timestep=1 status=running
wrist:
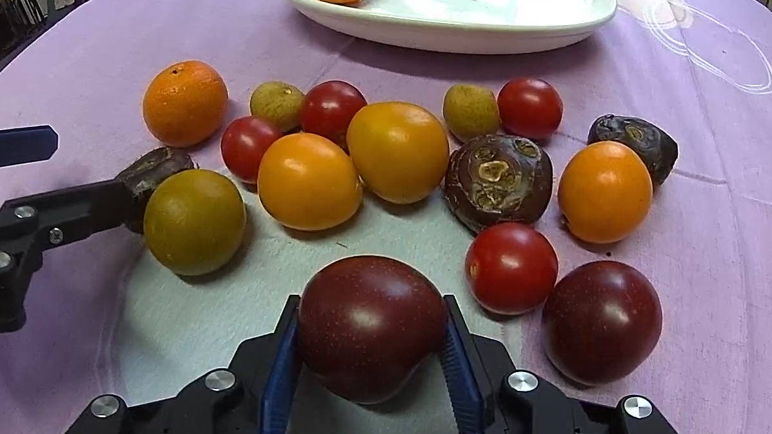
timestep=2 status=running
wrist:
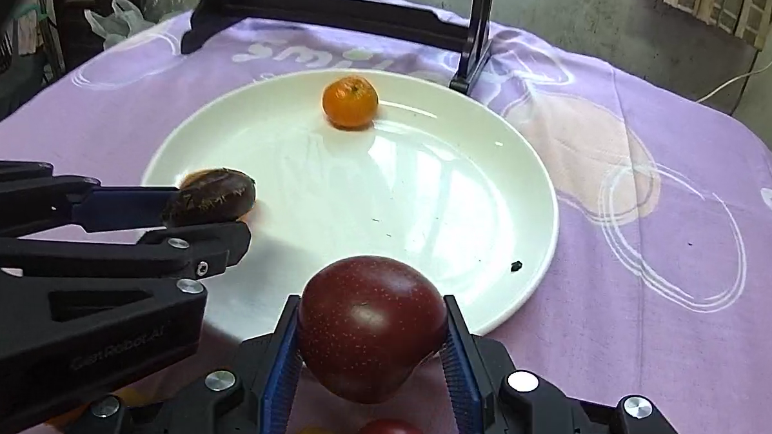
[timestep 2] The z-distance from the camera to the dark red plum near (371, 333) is 90 mm.
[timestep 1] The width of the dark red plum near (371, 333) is 38 mm.
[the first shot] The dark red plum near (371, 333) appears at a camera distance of 91 mm.
